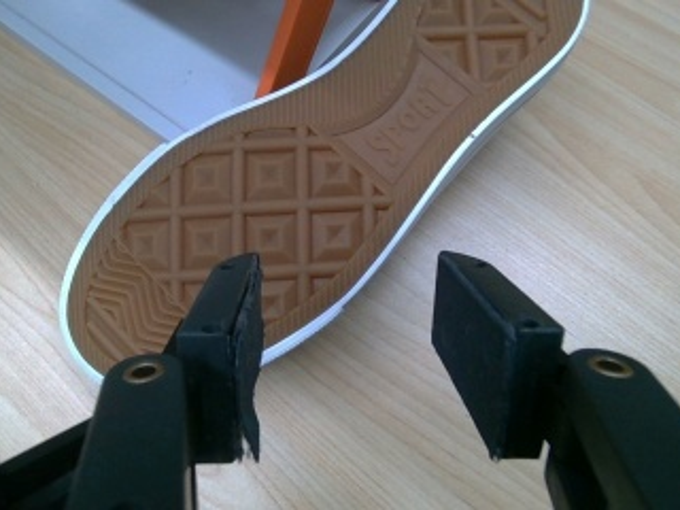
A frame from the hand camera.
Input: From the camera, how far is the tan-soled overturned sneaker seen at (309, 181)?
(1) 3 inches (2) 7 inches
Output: (2)
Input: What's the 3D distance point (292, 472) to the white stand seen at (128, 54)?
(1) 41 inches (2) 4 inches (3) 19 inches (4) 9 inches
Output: (4)
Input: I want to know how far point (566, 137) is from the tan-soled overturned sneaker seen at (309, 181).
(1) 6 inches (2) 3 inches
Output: (1)
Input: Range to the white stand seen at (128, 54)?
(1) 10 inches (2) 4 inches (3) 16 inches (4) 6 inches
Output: (1)
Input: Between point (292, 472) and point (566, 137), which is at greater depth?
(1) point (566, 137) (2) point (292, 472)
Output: (1)
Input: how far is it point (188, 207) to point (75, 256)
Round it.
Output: 2 inches
